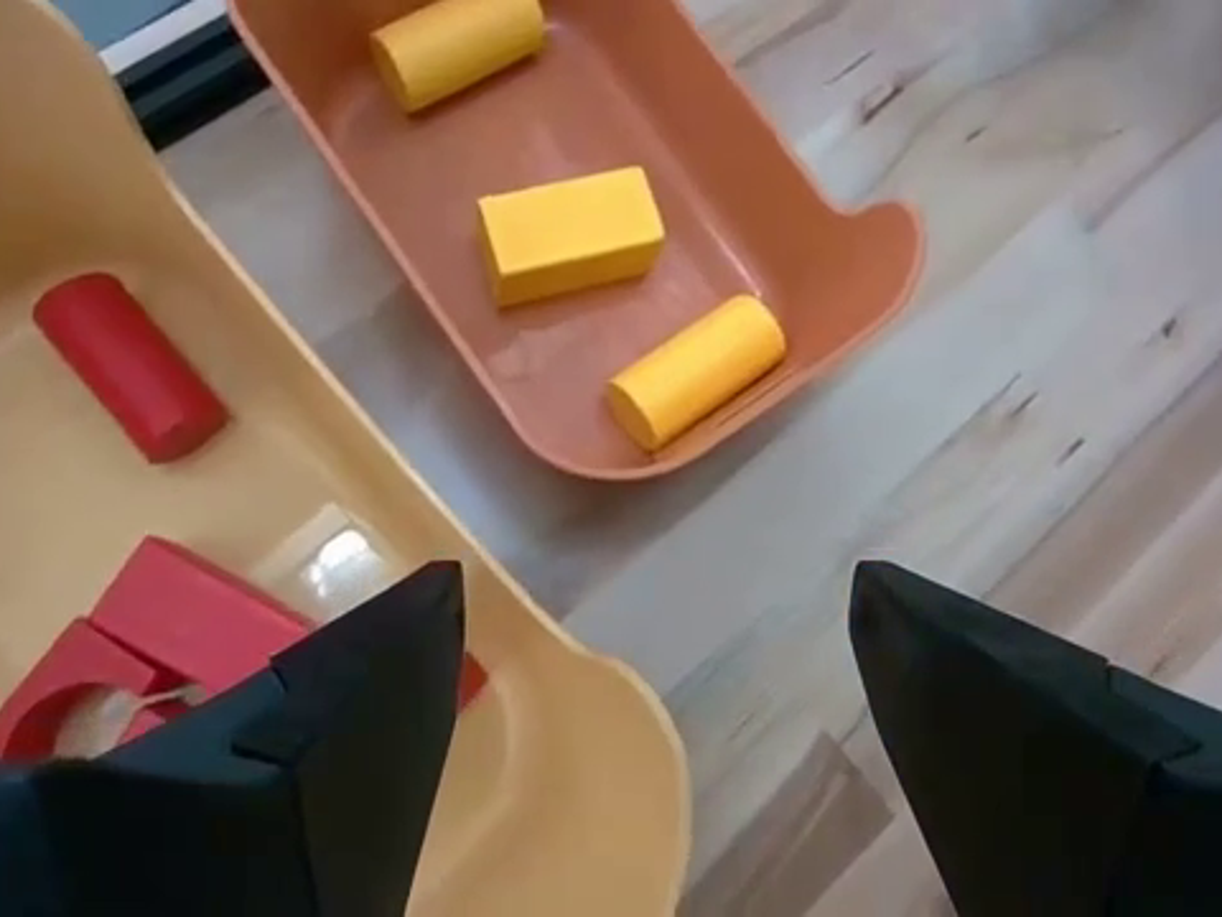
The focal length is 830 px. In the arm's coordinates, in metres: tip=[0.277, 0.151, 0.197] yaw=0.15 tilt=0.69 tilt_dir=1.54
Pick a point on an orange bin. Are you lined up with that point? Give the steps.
Orange bin: at (627, 98)
Going straight down, the gripper lands at: (558, 677)
Error right in the image ≈ 0.030 m
Error up in the image ≈ 0.224 m
Image right, in the arm's axes = (cos(yaw), sin(yaw)) = (cos(0.15), sin(0.15)) = (0.989, 0.149)
Image up, in the arm's axes = (-sin(yaw), cos(yaw)) = (-0.149, 0.989)
Move = error right × image right + error up × image up = 0.030 × (0.989, 0.149) + 0.224 × (-0.149, 0.989) = (-0.004, 0.226) m
Target = tip + move = (0.277, 0.151) + (-0.004, 0.226) = (0.273, 0.377) m
Distance to move = √((-0.004)² + 0.226²) = 0.226 m
Lined up (within 0.02 m)? 0.226 ≥ 0.02, so no
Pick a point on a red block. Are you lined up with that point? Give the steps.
Red block: at (100, 329)
Going straight down, the gripper lands at: (558, 677)
Error right in the image ≈ -0.141 m
Error up in the image ≈ 0.105 m
Image right, in the arm's axes = (cos(yaw), sin(yaw)) = (cos(0.15), sin(0.15)) = (0.989, 0.149)
Image up, in the arm's axes = (-sin(yaw), cos(yaw)) = (-0.149, 0.989)
Move = error right × image right + error up × image up = -0.141 × (0.989, 0.149) + 0.105 × (-0.149, 0.989) = (-0.155, 0.083) m
Target = tip + move = (0.277, 0.151) + (-0.155, 0.083) = (0.122, 0.234) m
Distance to move = √((-0.155)² + 0.083²) = 0.176 m
Lined up (within 0.02 m)? 0.176 ≥ 0.02, so no
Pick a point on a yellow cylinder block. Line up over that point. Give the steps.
Yellow cylinder block: at (474, 47)
Going straight down, the gripper lands at: (558, 677)
Error right in the image ≈ -0.030 m
Error up in the image ≈ 0.225 m
Image right, in the arm's axes = (cos(yaw), sin(yaw)) = (cos(0.15), sin(0.15)) = (0.989, 0.149)
Image up, in the arm's axes = (-sin(yaw), cos(yaw)) = (-0.149, 0.989)
Move = error right × image right + error up × image up = -0.030 × (0.989, 0.149) + 0.225 × (-0.149, 0.989) = (-0.063, 0.218) m
Target = tip + move = (0.277, 0.151) + (-0.063, 0.218) = (0.214, 0.369) m
Distance to move = √((-0.063)² + 0.218²) = 0.227 m
Lined up before the move (within 0.02 m)? 0.227 ≥ 0.02, so no
